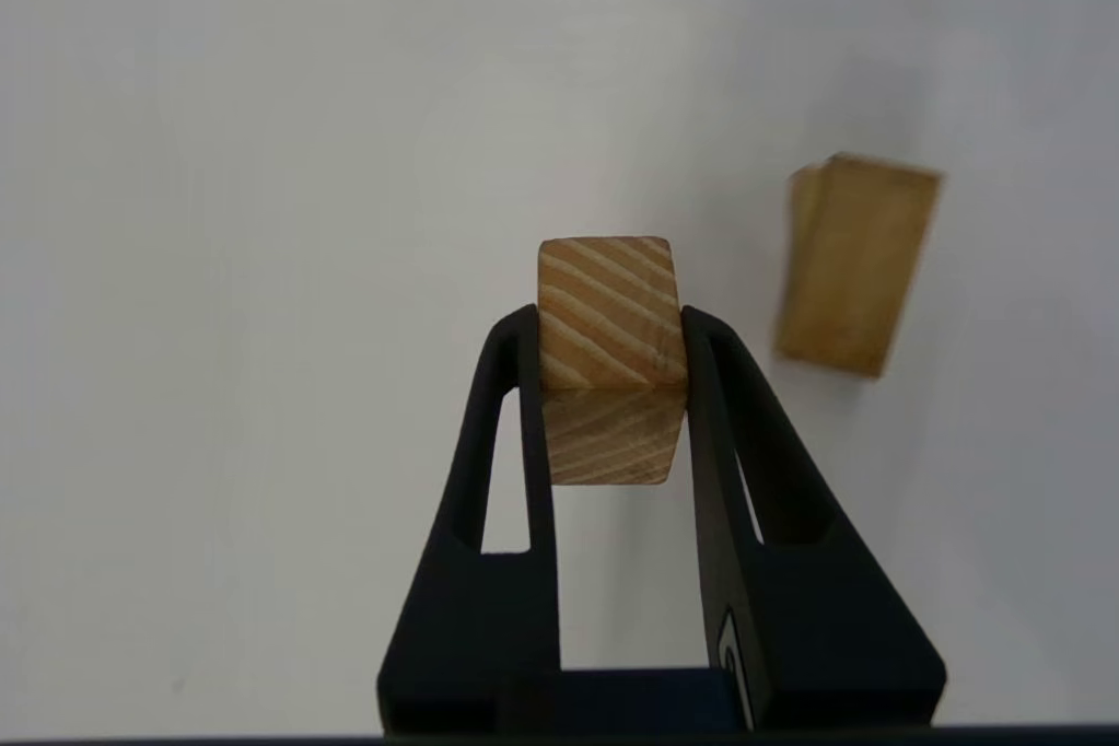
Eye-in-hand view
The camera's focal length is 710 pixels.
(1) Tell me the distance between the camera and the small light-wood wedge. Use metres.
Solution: 0.117
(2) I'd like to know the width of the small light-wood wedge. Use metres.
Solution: 0.024
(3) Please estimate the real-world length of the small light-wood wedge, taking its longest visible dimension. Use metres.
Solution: 0.046
